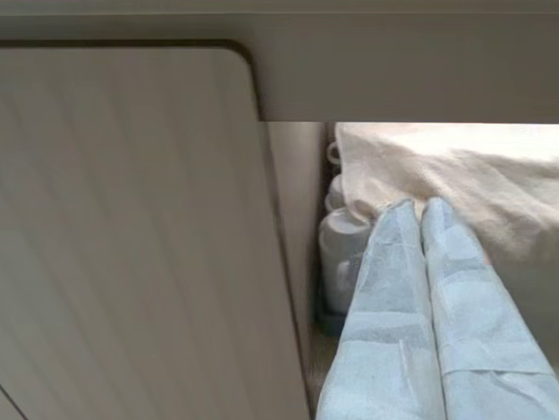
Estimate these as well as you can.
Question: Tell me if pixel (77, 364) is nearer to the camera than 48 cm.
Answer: No.

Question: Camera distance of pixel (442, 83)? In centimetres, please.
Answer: ~44.4 cm.

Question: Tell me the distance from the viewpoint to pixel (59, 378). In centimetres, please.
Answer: ~79.1 cm.

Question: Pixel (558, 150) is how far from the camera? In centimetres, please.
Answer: ~71.1 cm.

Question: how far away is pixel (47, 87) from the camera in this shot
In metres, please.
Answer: ~0.497 m.

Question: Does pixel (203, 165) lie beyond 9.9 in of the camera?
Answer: Yes.

